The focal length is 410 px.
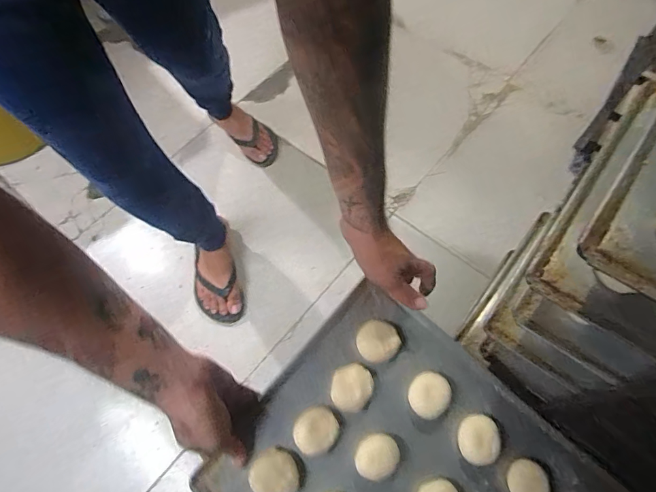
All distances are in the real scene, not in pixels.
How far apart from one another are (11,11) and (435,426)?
675mm

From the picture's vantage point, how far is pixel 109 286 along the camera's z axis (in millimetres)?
368

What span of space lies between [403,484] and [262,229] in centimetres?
70.7

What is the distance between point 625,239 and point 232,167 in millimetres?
967

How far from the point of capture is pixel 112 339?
14.05 inches

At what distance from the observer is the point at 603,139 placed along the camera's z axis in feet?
3.211

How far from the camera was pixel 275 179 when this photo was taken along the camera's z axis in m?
1.140

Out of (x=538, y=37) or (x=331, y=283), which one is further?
(x=538, y=37)

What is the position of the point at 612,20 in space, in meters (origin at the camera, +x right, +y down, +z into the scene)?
(0.897, -0.712, 1.309)

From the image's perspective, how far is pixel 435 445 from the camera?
492 mm

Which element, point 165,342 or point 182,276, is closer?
point 165,342

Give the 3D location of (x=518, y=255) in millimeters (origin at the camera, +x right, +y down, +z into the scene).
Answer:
(343, 17, 748)

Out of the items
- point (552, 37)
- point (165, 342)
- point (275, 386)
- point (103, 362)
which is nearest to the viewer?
point (103, 362)

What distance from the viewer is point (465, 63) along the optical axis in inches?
51.90

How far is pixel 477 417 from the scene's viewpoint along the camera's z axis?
48.6cm

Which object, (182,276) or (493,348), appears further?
(182,276)

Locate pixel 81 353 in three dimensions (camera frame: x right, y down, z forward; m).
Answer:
(-0.207, 0.090, 0.346)

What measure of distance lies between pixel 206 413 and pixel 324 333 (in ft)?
0.569

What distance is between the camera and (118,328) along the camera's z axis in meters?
0.362

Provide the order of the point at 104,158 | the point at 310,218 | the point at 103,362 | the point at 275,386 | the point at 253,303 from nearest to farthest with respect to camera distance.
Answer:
the point at 103,362, the point at 275,386, the point at 104,158, the point at 253,303, the point at 310,218

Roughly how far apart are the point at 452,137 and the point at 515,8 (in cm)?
73.6

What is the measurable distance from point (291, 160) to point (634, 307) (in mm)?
953

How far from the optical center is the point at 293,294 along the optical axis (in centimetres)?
98.0
